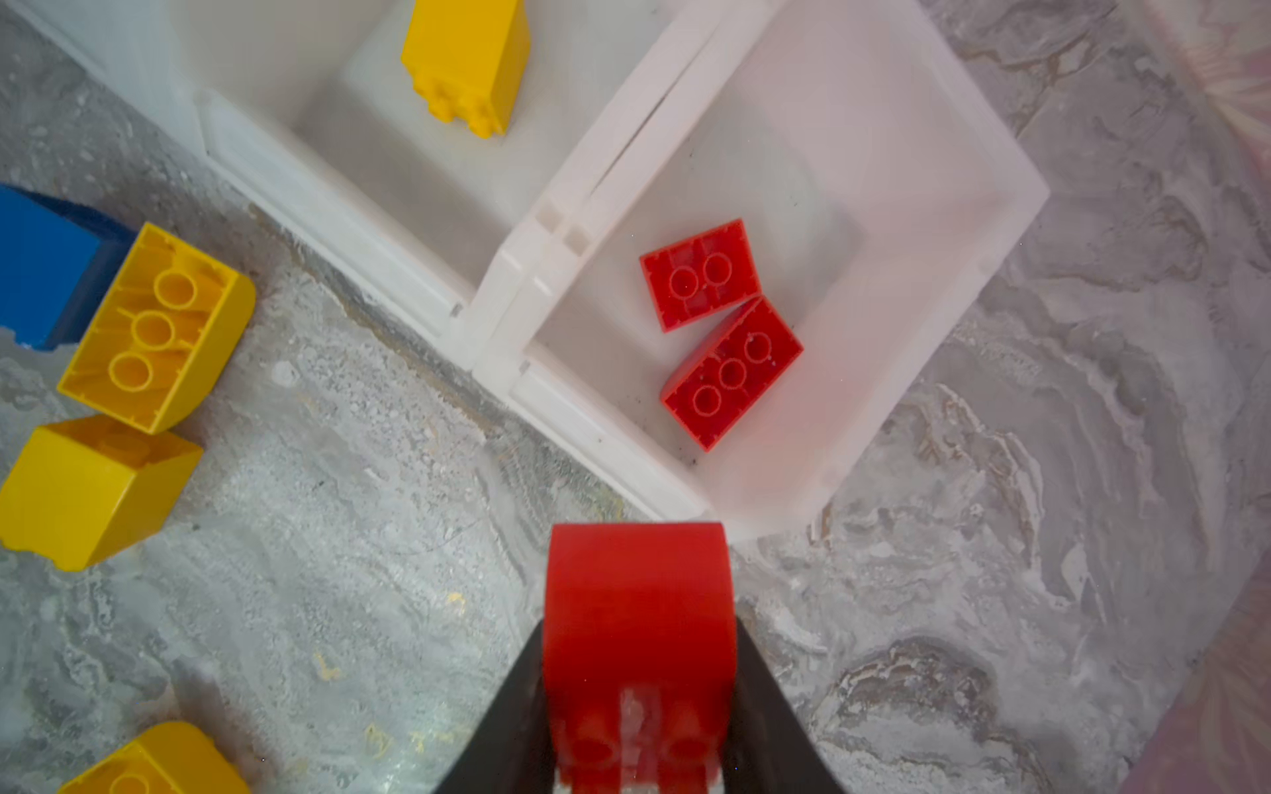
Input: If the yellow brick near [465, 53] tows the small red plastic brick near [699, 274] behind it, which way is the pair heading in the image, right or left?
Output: Left
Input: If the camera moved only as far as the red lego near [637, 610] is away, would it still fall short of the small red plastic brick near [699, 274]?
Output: Yes
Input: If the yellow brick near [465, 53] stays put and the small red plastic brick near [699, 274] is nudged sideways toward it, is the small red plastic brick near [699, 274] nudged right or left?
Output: Left
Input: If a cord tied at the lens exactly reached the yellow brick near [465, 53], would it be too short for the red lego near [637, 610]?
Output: No
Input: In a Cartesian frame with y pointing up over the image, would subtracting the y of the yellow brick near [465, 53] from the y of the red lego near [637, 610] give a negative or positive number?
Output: Negative
